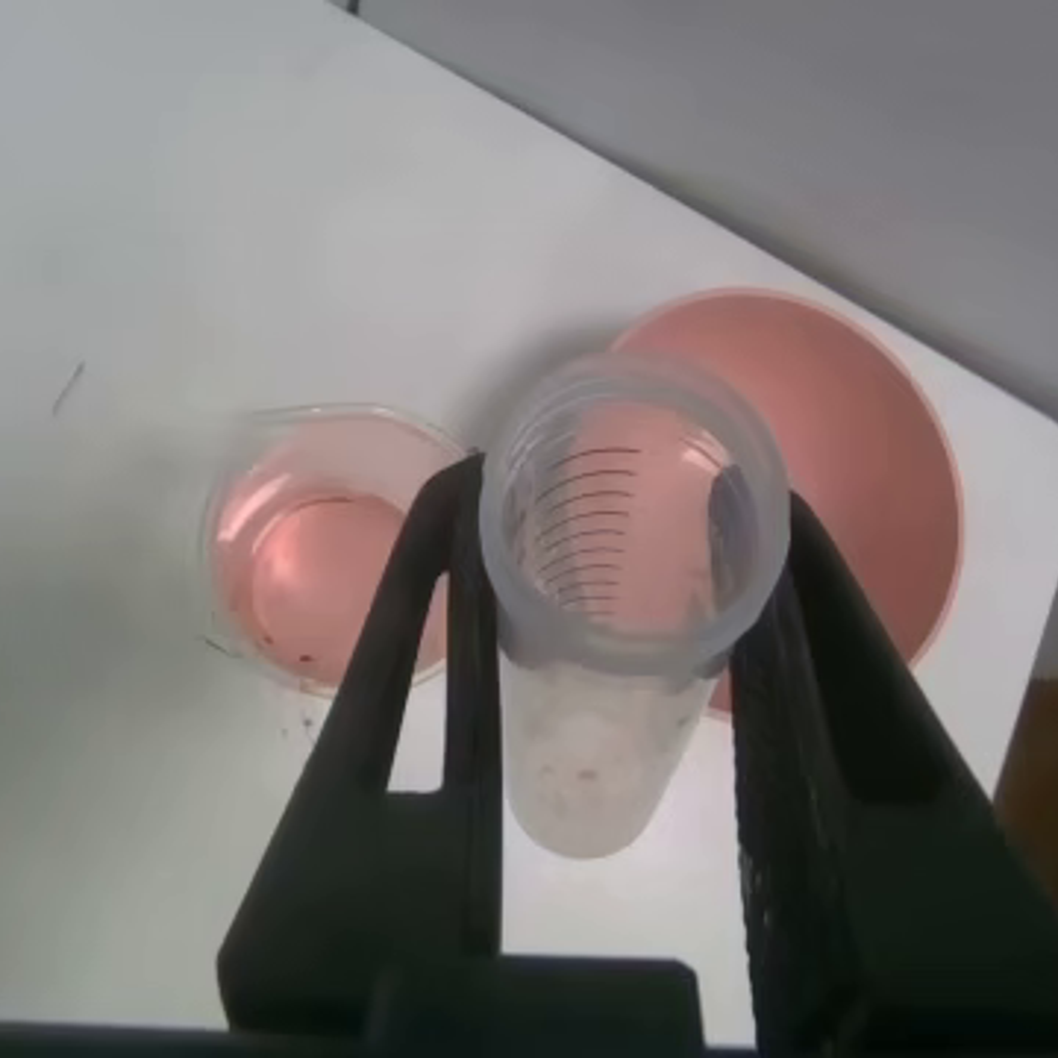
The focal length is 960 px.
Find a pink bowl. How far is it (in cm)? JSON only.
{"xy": [844, 409], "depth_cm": 36.0}
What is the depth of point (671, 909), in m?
0.367
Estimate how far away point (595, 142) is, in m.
0.401
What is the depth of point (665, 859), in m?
0.369
